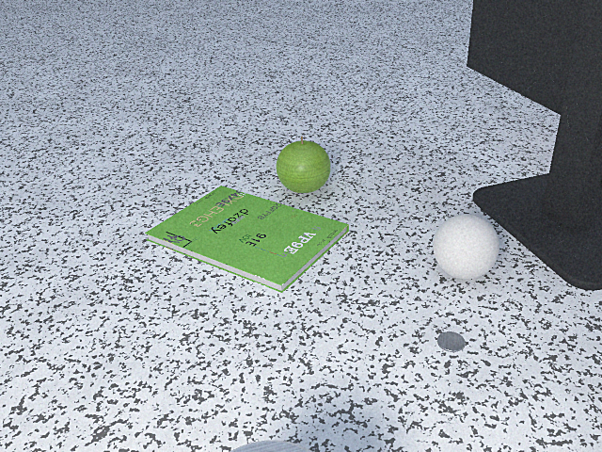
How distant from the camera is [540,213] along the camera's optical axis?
67.2 cm

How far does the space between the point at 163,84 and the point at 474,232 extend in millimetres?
816

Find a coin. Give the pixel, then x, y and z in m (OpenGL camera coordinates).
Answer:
[451,342], at (0.135, -0.104, -0.510)

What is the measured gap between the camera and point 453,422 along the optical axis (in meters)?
0.440

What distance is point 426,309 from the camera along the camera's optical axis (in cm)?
55.3

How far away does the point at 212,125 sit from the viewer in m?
0.976

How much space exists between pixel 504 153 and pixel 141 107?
0.639 meters

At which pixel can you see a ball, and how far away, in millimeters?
[466,246], 549 millimeters

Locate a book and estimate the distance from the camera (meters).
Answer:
[249, 236], 0.661 meters

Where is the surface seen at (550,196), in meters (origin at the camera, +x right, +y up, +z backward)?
(0.290, 0.034, -0.652)

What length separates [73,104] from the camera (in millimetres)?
1094

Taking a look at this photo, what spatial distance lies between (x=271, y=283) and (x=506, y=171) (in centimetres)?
39.5

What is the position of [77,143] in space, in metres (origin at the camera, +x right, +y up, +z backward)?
(-0.351, 0.130, -0.936)

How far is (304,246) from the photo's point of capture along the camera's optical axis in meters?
0.638

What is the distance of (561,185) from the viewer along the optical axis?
631 mm

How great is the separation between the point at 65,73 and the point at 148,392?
38.20 inches

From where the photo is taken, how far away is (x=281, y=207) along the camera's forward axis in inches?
28.07
